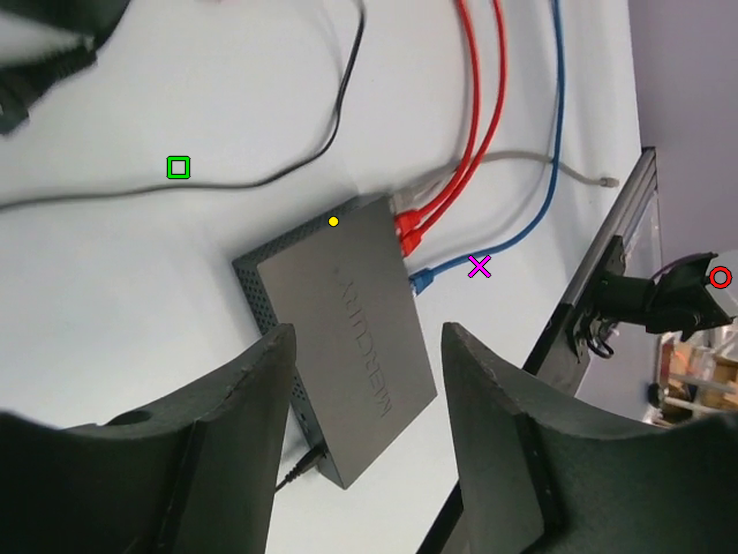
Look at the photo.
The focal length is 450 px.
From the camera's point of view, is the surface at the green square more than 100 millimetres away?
Yes.
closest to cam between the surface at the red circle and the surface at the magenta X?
surface at the magenta X
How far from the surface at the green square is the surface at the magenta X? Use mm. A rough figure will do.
274
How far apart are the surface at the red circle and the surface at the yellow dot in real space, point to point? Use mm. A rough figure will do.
521
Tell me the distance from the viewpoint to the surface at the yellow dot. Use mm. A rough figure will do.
252
